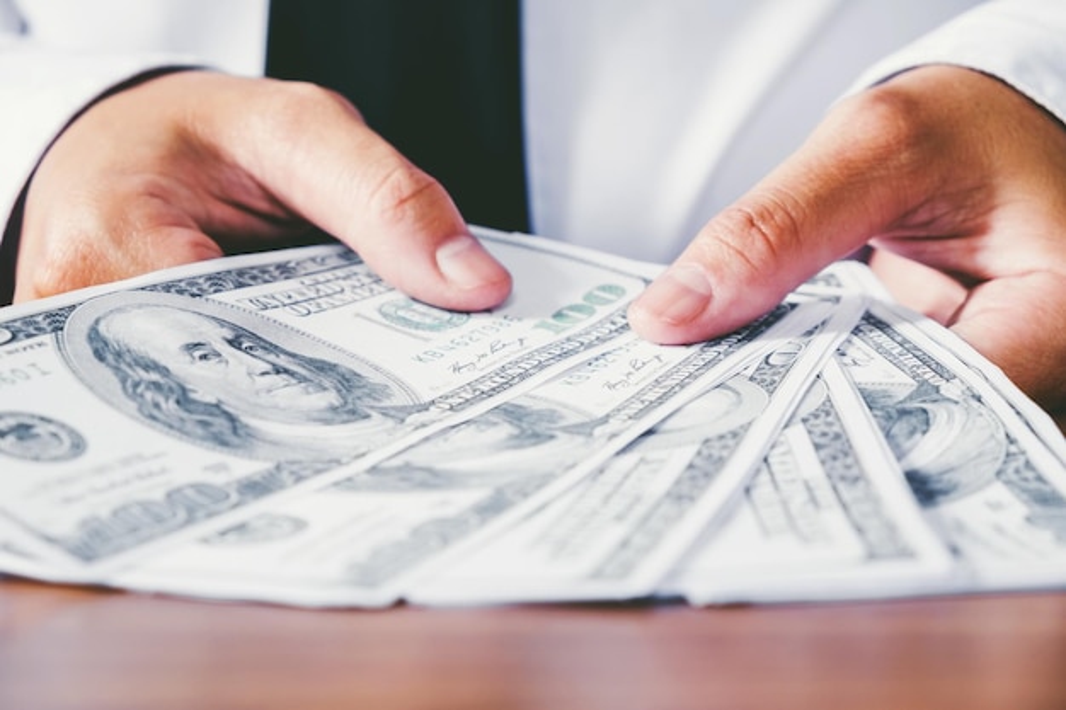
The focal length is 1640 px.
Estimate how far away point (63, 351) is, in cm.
32.6
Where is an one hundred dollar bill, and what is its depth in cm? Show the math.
Pixel: (455, 482)
Edges: (118, 584), (828, 303)
Span in pixels = √((828 - 118)² + (584 - 303)²) = 764 px
Real span ≈ 13.5 cm
Distance from the camera = focal length · real span / span in pixels = 1640 · 13.5 / 764 = 29.0 cm
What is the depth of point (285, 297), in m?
0.371
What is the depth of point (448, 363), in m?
0.347
